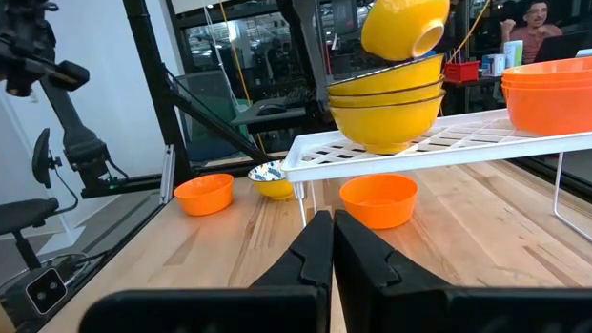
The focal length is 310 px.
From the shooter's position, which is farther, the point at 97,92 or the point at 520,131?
the point at 97,92

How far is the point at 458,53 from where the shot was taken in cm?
258.8

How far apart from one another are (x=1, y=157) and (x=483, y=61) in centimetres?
341.2

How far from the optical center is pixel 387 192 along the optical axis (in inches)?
19.89

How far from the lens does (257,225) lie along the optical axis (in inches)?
20.66

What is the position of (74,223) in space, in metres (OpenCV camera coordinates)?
(-1.926, 0.499, 2.729)

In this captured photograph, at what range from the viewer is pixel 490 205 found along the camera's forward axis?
0.459m

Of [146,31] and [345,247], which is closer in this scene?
[345,247]

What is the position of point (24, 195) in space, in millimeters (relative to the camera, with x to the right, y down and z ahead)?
(-1910, 201, 2216)

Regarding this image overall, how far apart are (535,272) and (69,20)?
10.928 ft

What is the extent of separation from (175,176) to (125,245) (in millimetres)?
261

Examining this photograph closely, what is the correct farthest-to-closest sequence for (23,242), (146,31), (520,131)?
(23,242) → (146,31) → (520,131)

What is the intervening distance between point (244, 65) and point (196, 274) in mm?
3333

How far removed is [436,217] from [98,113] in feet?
9.947

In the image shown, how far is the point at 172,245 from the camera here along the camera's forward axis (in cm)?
50.9

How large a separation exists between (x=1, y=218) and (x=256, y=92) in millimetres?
2457

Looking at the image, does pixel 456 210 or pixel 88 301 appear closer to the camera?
pixel 88 301

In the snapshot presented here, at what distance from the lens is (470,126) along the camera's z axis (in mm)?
374

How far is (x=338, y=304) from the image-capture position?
330 mm

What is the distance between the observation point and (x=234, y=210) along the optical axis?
1.965 feet

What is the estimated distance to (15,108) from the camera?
2.103m

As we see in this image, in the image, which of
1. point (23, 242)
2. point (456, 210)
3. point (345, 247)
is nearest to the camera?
point (345, 247)

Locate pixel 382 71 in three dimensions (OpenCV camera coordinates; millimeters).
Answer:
(75, -82, 264)
